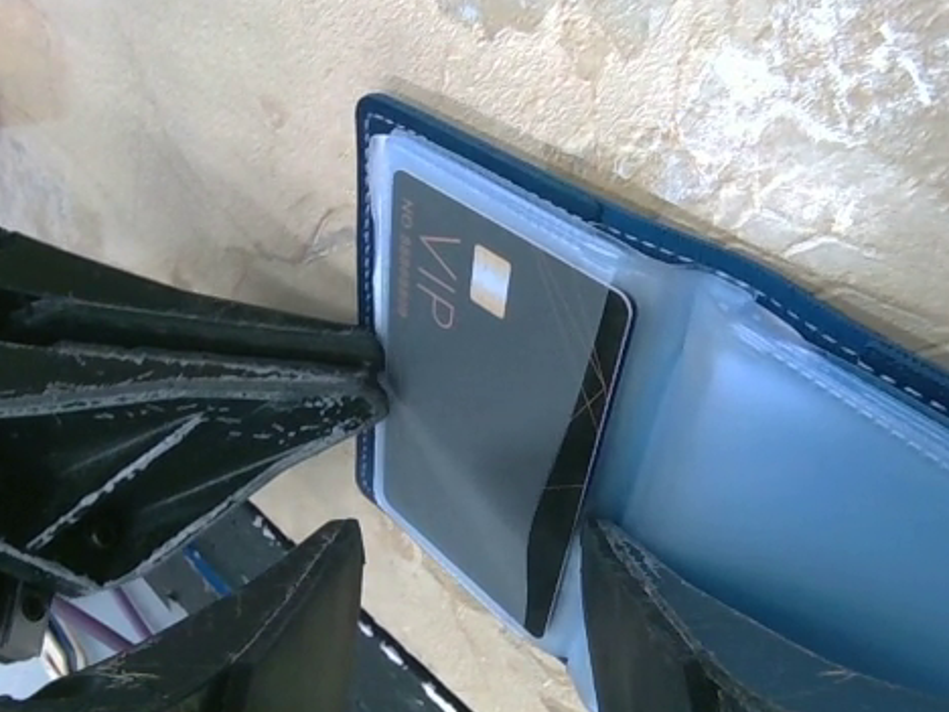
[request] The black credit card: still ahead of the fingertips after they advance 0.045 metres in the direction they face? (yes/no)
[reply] no
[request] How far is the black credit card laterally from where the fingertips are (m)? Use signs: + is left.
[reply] -0.007
